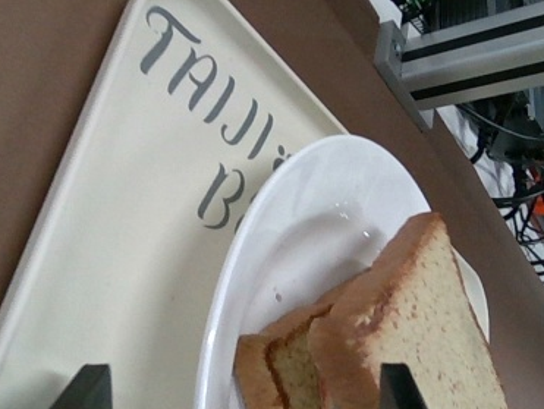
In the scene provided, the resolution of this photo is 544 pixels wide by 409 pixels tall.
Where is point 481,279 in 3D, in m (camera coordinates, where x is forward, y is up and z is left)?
(0.500, -0.065, -0.184)

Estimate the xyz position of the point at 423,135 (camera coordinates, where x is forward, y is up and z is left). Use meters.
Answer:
(0.426, 0.053, -0.114)

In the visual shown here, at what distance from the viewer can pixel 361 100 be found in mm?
349

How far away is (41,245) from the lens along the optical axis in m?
0.160

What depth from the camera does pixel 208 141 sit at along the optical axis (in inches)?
8.86

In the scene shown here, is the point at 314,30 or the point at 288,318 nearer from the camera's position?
the point at 288,318

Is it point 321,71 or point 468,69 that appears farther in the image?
point 468,69

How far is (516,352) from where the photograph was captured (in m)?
0.561

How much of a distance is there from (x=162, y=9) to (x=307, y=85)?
4.12 inches

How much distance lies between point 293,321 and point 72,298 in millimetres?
90

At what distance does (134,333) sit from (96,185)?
0.161ft

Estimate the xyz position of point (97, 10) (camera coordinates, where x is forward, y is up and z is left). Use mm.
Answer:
(191, 66, 60)

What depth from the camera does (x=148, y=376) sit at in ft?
0.619

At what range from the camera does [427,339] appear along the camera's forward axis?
21.4cm

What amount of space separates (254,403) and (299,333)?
0.099 ft

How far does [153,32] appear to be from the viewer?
0.680 feet

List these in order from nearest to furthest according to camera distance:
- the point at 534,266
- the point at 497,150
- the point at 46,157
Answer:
the point at 46,157 → the point at 497,150 → the point at 534,266

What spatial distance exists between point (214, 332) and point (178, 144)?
0.077 m

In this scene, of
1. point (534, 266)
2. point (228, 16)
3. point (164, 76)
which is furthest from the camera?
point (534, 266)

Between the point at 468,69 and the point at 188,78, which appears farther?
the point at 468,69

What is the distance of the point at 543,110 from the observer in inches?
22.05

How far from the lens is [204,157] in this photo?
0.221 m

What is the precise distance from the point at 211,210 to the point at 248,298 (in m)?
0.037
